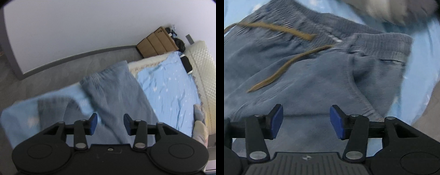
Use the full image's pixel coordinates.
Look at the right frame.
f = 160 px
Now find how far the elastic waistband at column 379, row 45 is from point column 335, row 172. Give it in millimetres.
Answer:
209 millimetres.
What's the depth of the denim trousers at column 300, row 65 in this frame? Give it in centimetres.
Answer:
27.4 centimetres.
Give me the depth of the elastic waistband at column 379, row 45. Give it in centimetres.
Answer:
22.8 centimetres.
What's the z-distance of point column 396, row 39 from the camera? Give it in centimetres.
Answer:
22.2 centimetres.
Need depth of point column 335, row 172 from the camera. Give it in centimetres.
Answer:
5.2 centimetres.
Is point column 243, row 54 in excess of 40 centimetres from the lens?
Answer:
Nope.
